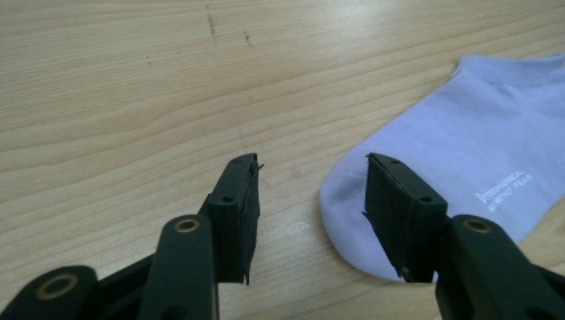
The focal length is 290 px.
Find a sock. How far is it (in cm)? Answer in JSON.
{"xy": [477, 138], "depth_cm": 15.8}
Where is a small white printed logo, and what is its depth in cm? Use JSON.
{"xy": [516, 180], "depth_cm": 14.8}
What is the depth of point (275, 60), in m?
0.182
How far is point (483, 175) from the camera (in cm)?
15.0
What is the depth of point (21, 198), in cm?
13.8
